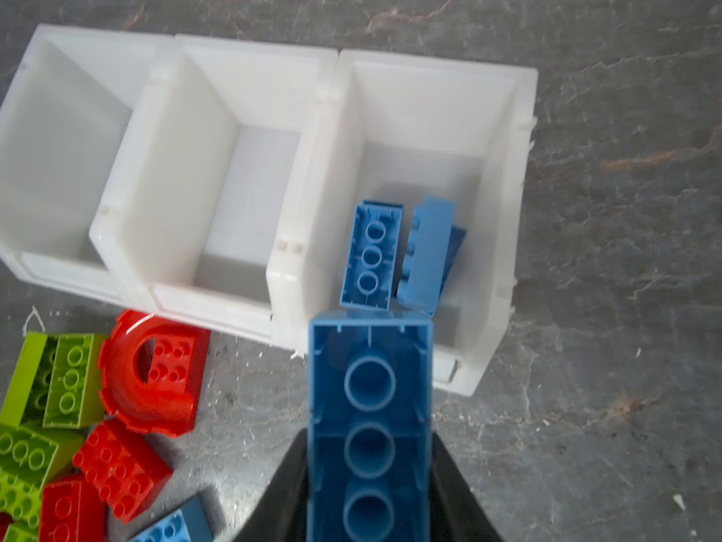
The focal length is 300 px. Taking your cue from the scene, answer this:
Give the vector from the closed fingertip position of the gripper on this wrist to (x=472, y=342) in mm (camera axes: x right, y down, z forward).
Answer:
(62, -12, 77)

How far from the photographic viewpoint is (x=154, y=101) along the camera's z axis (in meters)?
0.204

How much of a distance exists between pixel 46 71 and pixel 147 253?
0.531ft

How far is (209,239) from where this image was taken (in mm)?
267

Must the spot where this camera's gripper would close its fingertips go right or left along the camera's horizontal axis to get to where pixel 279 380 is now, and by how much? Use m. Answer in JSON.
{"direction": "left", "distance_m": 0.065}

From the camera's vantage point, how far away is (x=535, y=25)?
0.266 m

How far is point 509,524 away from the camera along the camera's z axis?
0.650 ft

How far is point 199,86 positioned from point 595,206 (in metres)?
0.310

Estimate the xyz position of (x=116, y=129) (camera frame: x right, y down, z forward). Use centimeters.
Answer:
(-22.9, -12.5, 29.3)

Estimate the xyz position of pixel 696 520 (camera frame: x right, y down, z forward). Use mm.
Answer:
(210, 145, 184)

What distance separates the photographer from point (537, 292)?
0.223 metres

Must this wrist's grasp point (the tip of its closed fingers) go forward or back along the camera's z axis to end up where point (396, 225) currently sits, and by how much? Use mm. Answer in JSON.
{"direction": "forward", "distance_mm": 109}

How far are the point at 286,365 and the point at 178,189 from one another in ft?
0.485

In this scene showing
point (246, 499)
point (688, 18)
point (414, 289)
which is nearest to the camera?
point (414, 289)

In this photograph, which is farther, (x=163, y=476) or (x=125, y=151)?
(x=163, y=476)

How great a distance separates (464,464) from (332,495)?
0.557ft

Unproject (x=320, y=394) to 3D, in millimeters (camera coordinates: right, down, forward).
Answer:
(-10, 30, 79)

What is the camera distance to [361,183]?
0.255 metres

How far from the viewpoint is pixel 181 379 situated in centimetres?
23.0

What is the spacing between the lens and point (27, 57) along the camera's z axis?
232mm

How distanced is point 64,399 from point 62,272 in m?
0.091

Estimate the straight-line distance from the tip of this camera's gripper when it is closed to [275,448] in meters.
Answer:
0.167

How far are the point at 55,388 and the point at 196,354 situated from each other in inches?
4.39

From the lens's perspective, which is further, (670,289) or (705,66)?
(705,66)

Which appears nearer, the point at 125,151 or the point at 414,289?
the point at 414,289

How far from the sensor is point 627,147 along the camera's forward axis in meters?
0.234

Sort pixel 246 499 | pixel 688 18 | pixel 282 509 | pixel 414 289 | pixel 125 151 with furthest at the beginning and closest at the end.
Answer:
pixel 688 18, pixel 246 499, pixel 125 151, pixel 414 289, pixel 282 509
